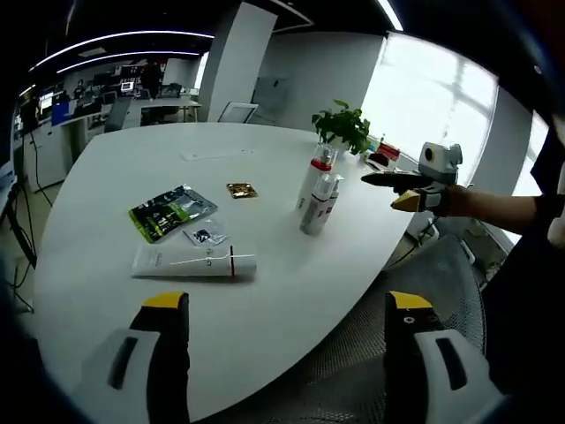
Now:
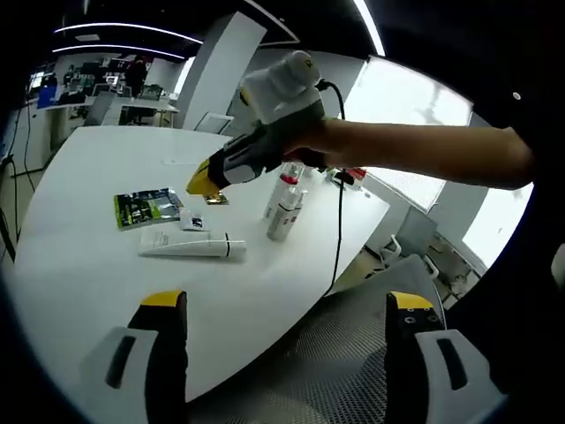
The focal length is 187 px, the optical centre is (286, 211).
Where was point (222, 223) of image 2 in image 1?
[251, 220]
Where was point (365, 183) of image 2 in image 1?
[399, 163]
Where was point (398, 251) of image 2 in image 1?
[436, 236]
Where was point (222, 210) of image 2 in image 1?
[251, 204]
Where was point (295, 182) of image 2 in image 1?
[328, 168]
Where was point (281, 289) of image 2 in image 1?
[316, 292]
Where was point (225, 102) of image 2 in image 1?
[248, 91]
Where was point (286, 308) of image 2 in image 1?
[321, 315]
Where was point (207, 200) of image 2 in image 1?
[234, 194]
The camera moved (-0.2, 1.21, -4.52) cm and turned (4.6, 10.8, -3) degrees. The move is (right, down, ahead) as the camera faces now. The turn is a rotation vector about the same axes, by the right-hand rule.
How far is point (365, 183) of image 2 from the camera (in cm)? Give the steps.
Same point in image 1: (399, 163)
Lens distortion: too large to triangulate
Depth: about 239.3 cm
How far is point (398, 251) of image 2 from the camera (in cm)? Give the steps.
Same point in image 1: (436, 236)
Lens distortion: too large to triangulate
Depth: about 127.6 cm
